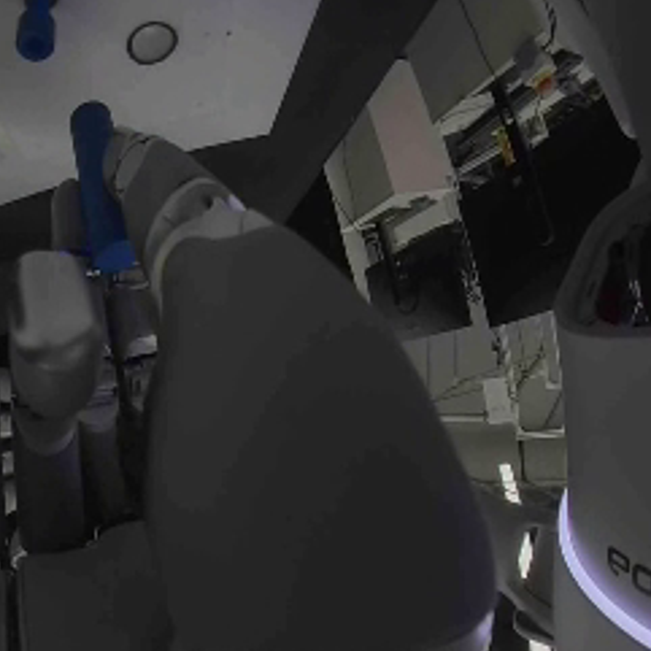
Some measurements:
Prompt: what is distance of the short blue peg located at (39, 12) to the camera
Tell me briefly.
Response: About 7.0 cm from the camera.

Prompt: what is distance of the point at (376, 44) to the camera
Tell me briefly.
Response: About 20.4 cm from the camera.

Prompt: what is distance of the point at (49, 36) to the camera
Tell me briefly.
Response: About 7.4 cm from the camera.

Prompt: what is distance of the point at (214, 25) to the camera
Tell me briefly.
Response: About 13.2 cm from the camera.

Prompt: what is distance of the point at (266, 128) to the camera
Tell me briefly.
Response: About 24.4 cm from the camera.

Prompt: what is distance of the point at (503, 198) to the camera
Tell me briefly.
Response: About 107.2 cm from the camera.

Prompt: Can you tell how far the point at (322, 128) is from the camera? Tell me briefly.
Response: Roughly 28.4 cm from the viewpoint.

